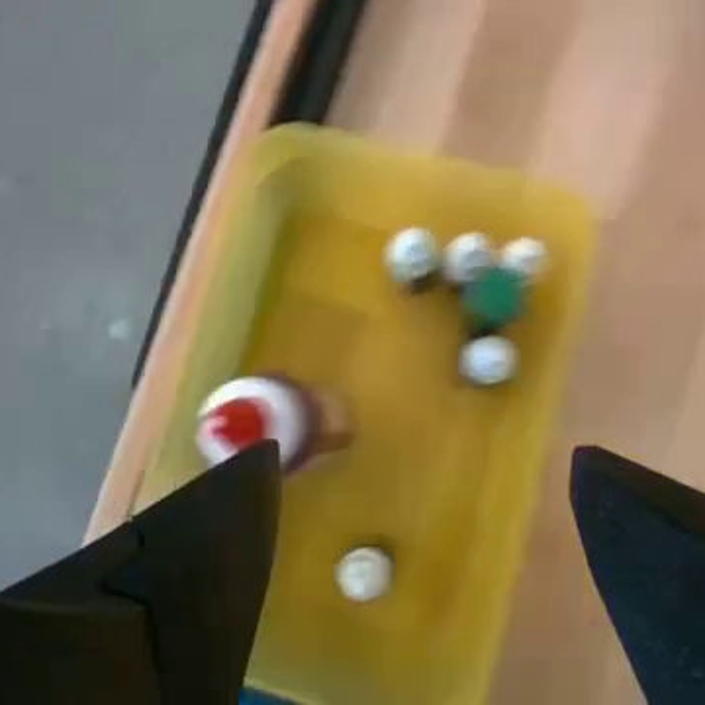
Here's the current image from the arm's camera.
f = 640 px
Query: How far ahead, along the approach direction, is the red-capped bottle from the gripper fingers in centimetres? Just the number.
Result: 6.3
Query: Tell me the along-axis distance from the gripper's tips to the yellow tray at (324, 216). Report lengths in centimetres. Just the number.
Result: 19.3
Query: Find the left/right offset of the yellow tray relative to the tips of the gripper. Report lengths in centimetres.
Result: 3.1 left
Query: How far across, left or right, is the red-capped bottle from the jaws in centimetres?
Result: 4.3 left
